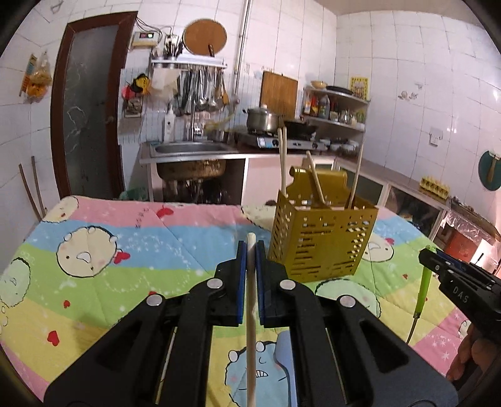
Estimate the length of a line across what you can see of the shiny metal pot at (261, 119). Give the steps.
Real size ≈ 22.7 cm
Opposite edges: (247, 117), (278, 119)
Size in pixels = √((278 - 247)² + (119 - 117)²) = 31 px
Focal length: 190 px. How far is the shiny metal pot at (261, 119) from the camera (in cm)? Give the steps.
Distance from the camera = focal length · real size / size in pixels = 190 · 22.7 / 31 = 139.1 cm
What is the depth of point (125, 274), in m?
0.24
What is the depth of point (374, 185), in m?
1.31
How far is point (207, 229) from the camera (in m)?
0.38
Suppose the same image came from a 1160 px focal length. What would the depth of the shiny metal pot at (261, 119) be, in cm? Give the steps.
Distance from the camera = focal length · real size / size in pixels = 1160 · 22.7 / 31 = 849.4 cm
